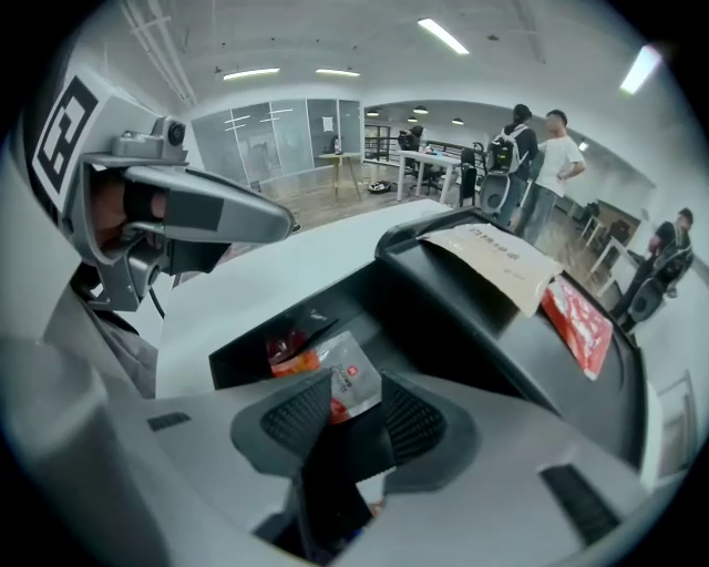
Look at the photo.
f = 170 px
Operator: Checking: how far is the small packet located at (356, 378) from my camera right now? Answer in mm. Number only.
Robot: 108
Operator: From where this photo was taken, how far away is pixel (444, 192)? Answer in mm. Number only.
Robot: 1771
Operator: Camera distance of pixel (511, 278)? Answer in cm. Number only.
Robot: 7.1
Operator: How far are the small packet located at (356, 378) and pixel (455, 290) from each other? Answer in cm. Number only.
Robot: 8.6
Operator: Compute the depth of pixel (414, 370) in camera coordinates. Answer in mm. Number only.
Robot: 115
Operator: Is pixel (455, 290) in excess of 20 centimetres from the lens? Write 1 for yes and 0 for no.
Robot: 0
